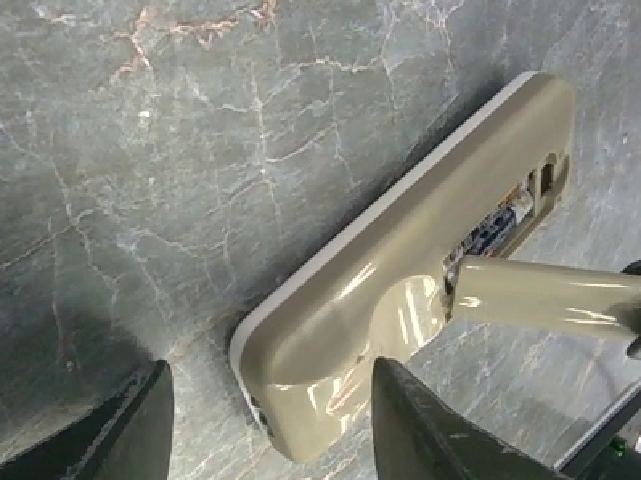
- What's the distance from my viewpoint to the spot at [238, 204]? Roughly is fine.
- Roughly 15 cm from the viewpoint.
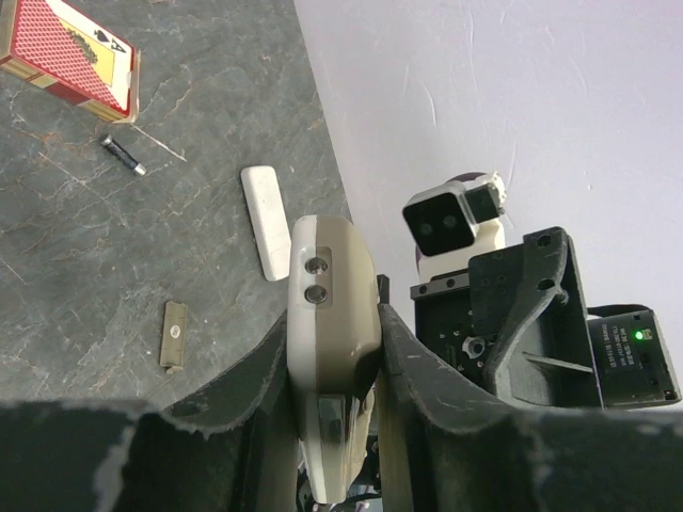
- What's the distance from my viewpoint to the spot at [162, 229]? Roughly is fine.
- Roughly 41 cm from the viewpoint.
